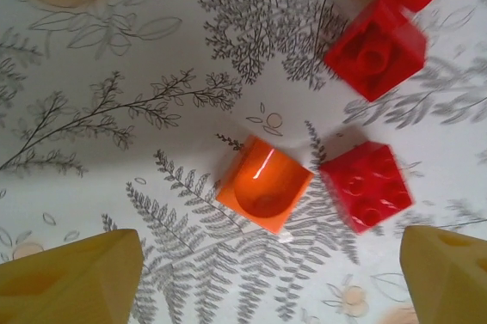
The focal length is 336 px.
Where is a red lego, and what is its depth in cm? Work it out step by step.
Location: (367, 185)
Opposite edges: (349, 151), (385, 219)
Apparent size = sqrt((385 - 349)^2 + (219 - 151)^2) = 77 px
Real size ≈ 3.5 cm
Distance = focal length * real size / apparent size = 336 * 3.5 / 77 = 15.3 cm
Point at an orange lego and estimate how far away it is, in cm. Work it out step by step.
Location: (264, 186)
Opposite edges: (244, 215), (283, 153)
Apparent size = sqrt((283 - 244)^2 + (215 - 153)^2) = 73 px
Real size ≈ 3.3 cm
Distance = focal length * real size / apparent size = 336 * 3.3 / 73 = 15.2 cm
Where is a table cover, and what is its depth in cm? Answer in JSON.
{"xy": [116, 42], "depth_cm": 15.0}
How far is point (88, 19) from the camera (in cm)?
14.7
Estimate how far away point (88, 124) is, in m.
0.15
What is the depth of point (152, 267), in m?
0.16
